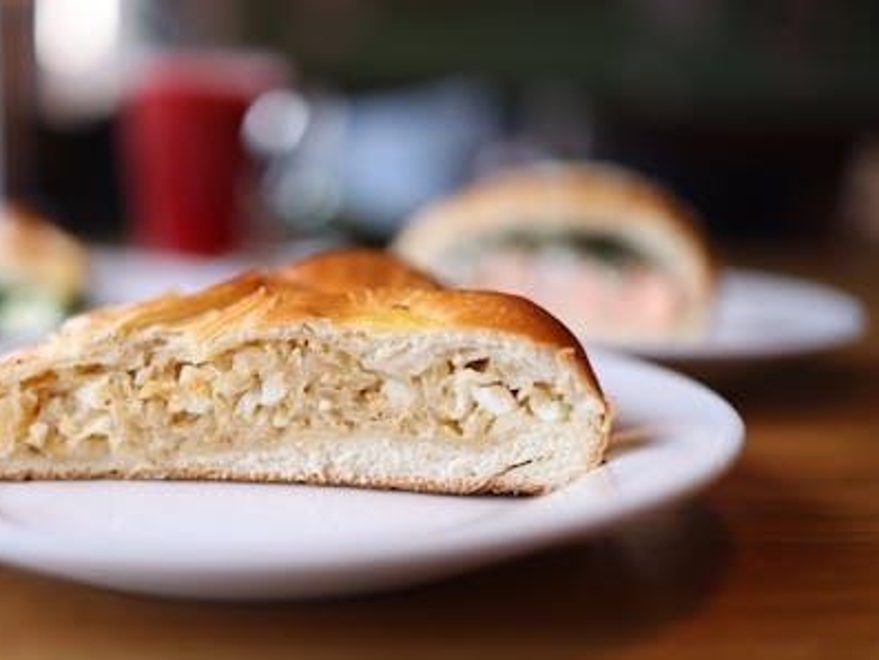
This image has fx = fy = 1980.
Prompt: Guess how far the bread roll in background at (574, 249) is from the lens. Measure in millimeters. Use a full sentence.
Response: Relative to the camera, the bread roll in background at (574, 249) sits at a depth of 708 mm.

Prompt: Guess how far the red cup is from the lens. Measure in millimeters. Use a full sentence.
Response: Relative to the camera, the red cup sits at a depth of 881 mm.

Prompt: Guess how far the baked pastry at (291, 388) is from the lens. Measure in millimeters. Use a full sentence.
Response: Relative to the camera, the baked pastry at (291, 388) sits at a depth of 467 mm.

